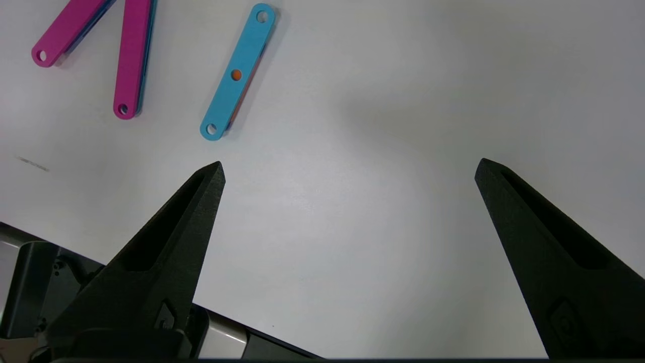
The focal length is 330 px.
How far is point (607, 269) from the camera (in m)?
0.075
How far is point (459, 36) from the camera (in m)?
0.259
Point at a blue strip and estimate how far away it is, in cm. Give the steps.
Location: (256, 31)
Edges: (227, 67), (249, 77)
Apparent size = √((249 − 227)² + (77 − 67)²) = 24 px
True size ≈ 2.0 cm
Depth = focal length × true size ÷ apparent size = 330 × 2.0 ÷ 24 = 27.5 cm
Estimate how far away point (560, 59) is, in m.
0.255
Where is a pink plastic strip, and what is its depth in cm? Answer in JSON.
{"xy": [57, 39], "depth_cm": 28.4}
